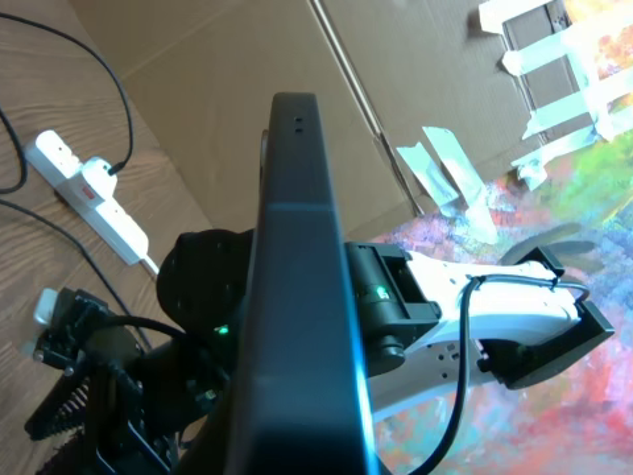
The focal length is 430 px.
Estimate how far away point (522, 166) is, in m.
0.96
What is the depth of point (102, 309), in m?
0.28
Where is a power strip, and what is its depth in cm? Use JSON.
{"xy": [82, 182], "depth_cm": 52.4}
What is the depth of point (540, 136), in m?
0.94
